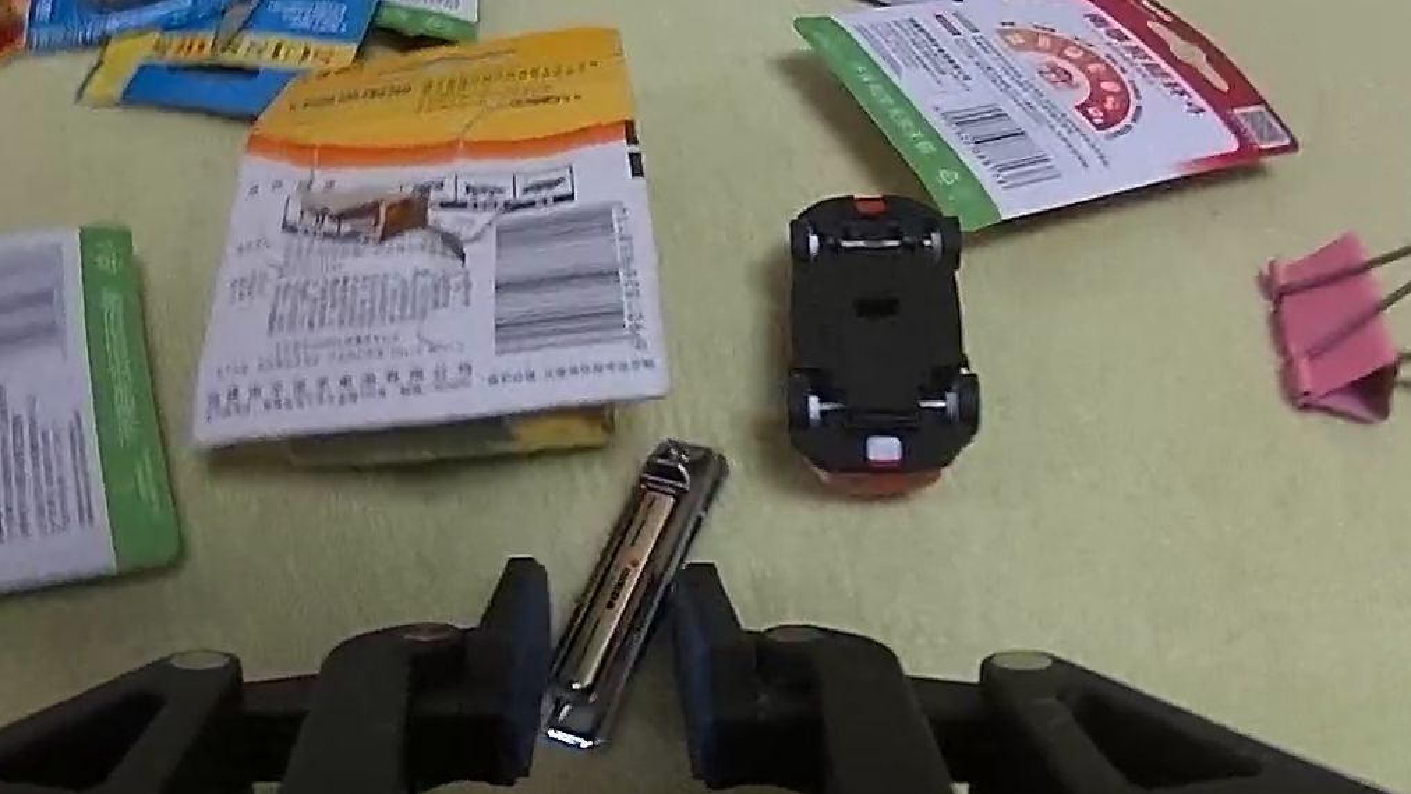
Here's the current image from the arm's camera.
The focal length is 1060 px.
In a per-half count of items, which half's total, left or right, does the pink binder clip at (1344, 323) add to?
right
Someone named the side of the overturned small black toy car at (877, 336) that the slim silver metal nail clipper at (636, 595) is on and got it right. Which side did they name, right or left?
left
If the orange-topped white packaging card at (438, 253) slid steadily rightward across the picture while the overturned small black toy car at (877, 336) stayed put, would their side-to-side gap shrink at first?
yes
